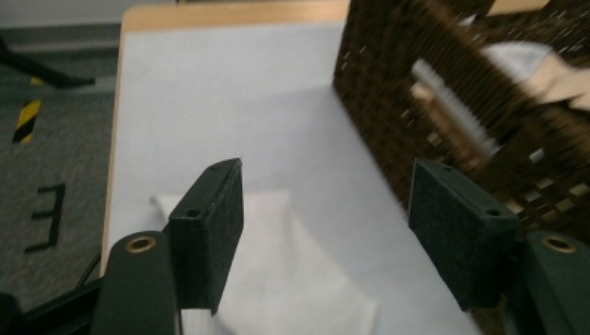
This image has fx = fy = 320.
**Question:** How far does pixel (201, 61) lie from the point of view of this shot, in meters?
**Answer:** Approximately 0.324m.

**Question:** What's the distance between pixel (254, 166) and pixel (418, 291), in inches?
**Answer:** The distance is about 5.6in.

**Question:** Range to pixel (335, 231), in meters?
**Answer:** About 0.224m from the camera.

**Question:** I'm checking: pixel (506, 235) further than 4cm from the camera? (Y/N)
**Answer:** Y.

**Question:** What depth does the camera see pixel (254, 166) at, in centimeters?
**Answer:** About 25.2cm.

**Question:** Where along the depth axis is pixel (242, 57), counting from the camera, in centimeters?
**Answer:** Its depth is about 33.4cm.

